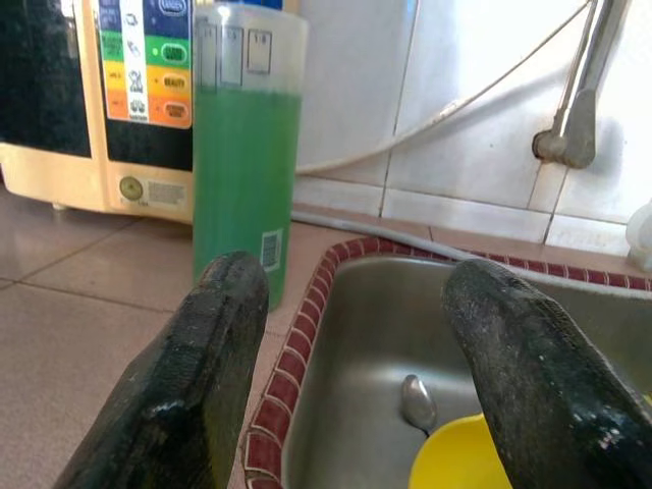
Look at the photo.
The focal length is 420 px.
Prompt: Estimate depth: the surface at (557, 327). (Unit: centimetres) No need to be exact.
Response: 7 cm.

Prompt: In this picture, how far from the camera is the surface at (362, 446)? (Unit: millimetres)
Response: 365 mm.

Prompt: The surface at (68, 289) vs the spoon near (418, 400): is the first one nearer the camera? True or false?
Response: True.

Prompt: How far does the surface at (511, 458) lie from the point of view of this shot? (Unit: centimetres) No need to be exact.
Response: 7 cm.

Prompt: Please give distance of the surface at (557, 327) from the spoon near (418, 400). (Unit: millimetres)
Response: 371 mm.

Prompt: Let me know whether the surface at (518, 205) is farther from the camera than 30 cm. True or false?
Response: True.

